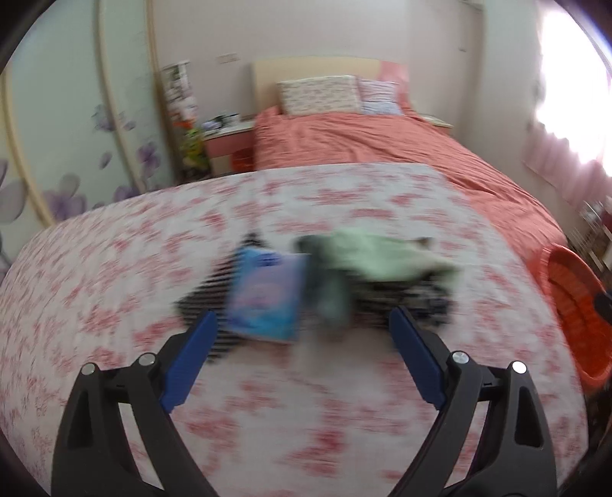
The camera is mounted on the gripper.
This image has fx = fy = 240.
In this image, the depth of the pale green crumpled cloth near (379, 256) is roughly 16.7 centimeters.
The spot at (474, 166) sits 103.3 centimeters from the camera.
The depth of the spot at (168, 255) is 24.4 centimeters.
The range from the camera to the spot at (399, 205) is 29.4 centimeters.
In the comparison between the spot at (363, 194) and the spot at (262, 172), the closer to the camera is the spot at (363, 194).
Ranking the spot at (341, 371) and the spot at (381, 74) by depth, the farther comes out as the spot at (381, 74).
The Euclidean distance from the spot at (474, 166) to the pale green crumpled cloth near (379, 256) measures 135.8 centimeters.
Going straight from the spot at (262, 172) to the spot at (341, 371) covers 32.2 centimeters.
